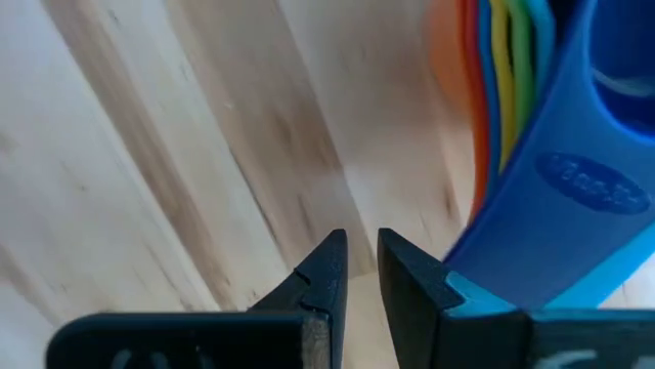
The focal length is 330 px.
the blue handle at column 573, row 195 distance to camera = 79 millimeters
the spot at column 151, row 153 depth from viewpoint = 148 millimeters
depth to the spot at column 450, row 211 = 153 millimeters
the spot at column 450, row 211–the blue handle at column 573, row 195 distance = 75 millimeters
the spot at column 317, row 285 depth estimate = 67 millimeters
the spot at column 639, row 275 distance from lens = 162 millimeters
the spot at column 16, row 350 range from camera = 191 millimeters
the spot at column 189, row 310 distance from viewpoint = 178 millimeters
